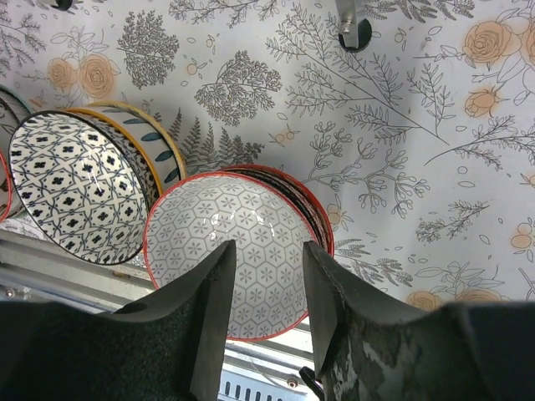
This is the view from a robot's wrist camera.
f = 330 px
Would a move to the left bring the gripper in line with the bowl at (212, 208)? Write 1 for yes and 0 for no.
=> 1
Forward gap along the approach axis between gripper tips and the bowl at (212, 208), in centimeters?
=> 7.2 cm.
